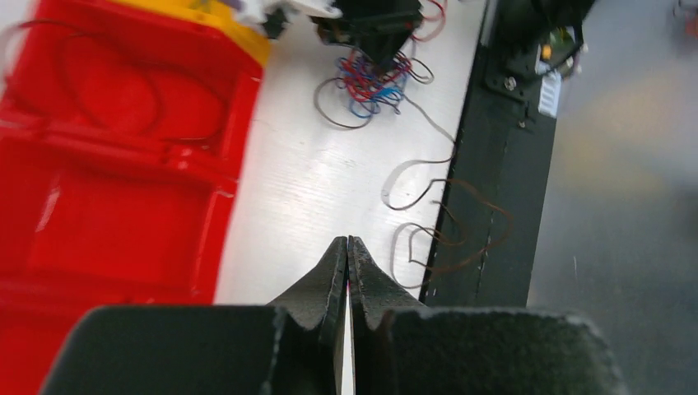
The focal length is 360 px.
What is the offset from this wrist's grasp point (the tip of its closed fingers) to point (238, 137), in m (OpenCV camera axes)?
(-0.110, -0.081, 0.193)

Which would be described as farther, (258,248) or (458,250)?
(458,250)

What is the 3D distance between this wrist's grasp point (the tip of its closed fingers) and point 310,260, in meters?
0.237

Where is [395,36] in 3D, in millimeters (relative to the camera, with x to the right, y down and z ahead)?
(44, -171, 364)

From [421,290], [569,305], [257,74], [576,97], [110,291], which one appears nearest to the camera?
[110,291]

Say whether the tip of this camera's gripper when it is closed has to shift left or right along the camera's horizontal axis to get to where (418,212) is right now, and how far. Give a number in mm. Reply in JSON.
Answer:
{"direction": "right", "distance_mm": 77}

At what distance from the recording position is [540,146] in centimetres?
46.3

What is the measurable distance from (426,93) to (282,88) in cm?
17.5

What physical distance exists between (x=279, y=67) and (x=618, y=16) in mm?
523

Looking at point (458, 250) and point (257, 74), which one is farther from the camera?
point (458, 250)

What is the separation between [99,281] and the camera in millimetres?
311

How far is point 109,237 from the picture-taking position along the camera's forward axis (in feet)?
1.109

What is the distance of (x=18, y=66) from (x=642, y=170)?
713mm

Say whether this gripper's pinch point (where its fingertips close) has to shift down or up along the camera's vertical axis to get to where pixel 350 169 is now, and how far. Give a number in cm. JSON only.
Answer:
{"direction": "up", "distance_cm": 5.5}

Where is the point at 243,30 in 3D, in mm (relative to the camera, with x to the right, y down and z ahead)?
(-105, -165, 336)

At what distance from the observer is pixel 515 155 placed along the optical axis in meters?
0.453

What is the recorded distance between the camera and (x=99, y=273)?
1.086 ft

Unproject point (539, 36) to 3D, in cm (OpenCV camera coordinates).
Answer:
(23.7, -21.1, 44.5)

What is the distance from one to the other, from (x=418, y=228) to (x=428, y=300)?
0.270 feet

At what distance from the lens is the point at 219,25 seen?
31.0 centimetres

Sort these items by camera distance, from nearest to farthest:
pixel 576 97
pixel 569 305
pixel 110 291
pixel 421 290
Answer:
1. pixel 110 291
2. pixel 421 290
3. pixel 569 305
4. pixel 576 97

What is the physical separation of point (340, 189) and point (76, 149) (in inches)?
9.36

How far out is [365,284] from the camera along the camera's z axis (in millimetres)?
92

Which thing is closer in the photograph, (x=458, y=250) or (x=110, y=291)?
(x=110, y=291)

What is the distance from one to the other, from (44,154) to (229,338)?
0.355 meters

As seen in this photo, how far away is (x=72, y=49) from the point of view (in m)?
0.311

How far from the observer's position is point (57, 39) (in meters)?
0.295
